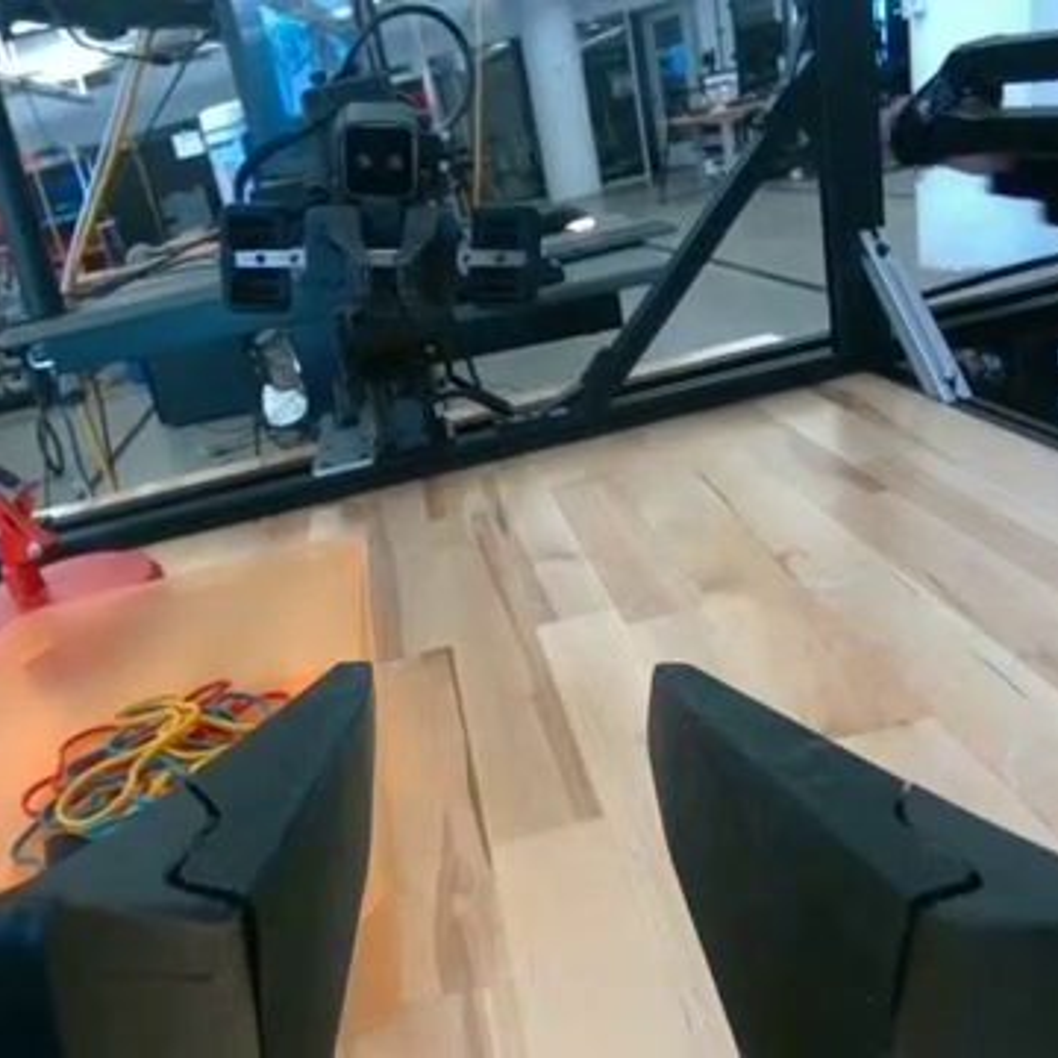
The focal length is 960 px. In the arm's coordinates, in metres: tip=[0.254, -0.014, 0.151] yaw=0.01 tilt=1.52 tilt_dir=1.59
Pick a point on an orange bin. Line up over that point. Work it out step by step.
Orange bin: pixel (254, 621)
Spot straight below the gripper: below the image
Error right in the image ≈ -0.120 m
Error up in the image ≈ 0.295 m
Image right, in the arm's axes = (cos(yaw), sin(yaw)) = (cos(0.01), sin(0.01)) = (1.000, 0.010)
Image up, in the arm's axes = (-sin(yaw), cos(yaw)) = (-0.010, 1.000)
Move = error right * image right + error up * image up = -0.120 * (1.000, 0.010) + 0.295 * (-0.010, 1.000) = (-0.123, 0.294) m
Target = tip + move = (0.254, -0.014) + (-0.123, 0.294) = (0.131, 0.280) m
Length of the move = sqrt((-0.123)^2 + 0.294^2) = 0.319 m
Lined up to begin with (within 0.02 m)? 0.319 >= 0.02, so no
